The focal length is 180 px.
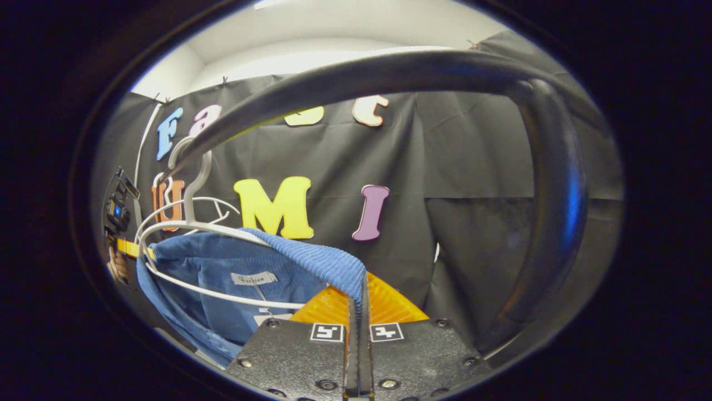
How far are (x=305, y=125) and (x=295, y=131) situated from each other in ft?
0.193

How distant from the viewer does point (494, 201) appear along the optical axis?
45.3cm

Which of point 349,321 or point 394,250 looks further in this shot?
point 394,250

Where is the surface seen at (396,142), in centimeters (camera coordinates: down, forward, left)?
(-34.6, 80.3, -19.1)

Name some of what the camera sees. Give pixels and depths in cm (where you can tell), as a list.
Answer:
- blue garment (245, 267): 16.0 cm
- white hanger (183, 225)

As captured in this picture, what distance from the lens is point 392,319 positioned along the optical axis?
0.074m

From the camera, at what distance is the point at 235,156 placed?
63.1cm

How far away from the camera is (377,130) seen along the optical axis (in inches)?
31.14

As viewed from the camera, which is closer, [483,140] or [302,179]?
[483,140]

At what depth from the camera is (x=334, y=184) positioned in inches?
29.85

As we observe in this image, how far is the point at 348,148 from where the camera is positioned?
754 mm

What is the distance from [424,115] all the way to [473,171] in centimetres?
47.6

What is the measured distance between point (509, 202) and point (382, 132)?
65.9 cm

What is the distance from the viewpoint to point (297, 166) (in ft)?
2.362

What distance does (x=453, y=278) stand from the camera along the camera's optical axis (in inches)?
26.07

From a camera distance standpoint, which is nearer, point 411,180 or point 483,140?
point 483,140

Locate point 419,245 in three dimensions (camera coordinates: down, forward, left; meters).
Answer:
(0.225, 0.817, -0.308)

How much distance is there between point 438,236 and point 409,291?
35.8 cm
